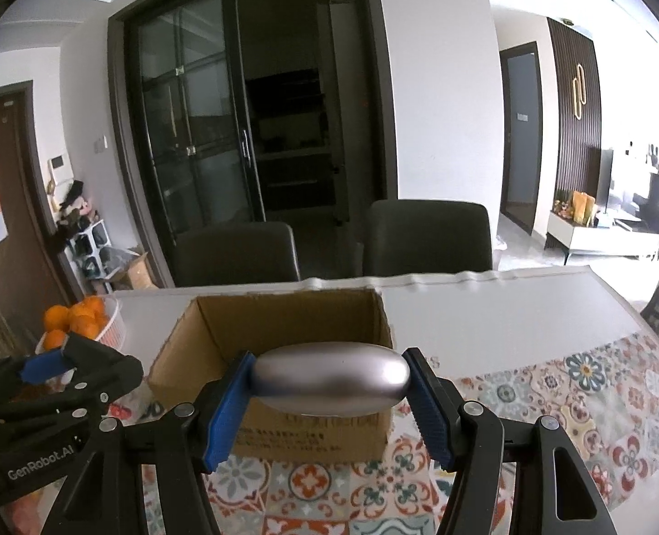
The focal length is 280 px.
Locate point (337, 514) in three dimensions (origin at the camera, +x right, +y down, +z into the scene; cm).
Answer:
(1.0, 26.1, 21.2)

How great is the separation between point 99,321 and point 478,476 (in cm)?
66.8

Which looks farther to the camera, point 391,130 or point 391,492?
point 391,130

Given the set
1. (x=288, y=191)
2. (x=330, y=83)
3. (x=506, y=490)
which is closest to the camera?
(x=506, y=490)

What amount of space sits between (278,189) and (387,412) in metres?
3.199

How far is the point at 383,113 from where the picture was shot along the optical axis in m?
1.149

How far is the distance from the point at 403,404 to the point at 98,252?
6.416ft

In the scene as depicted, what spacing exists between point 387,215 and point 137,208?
1.510m

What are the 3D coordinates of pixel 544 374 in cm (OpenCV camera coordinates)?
(34.0, 16.3, 32.3)

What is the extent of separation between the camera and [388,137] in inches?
47.34

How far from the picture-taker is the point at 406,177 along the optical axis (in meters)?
1.301

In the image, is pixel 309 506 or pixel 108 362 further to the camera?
pixel 309 506

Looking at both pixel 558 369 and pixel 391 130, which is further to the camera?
pixel 391 130

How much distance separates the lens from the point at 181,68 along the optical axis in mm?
1116

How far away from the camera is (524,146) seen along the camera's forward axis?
2.724 meters

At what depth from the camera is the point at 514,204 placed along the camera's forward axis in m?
3.097

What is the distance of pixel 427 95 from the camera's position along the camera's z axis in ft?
3.580

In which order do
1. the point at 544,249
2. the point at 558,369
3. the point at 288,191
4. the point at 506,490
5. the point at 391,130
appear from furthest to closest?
the point at 288,191
the point at 544,249
the point at 391,130
the point at 558,369
the point at 506,490

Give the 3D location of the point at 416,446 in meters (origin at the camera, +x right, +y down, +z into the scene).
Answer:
(0.107, 0.214, 0.277)

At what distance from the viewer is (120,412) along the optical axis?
281 mm

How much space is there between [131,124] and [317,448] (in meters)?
1.881

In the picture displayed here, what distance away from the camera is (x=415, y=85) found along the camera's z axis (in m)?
1.073

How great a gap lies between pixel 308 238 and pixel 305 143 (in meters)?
1.138
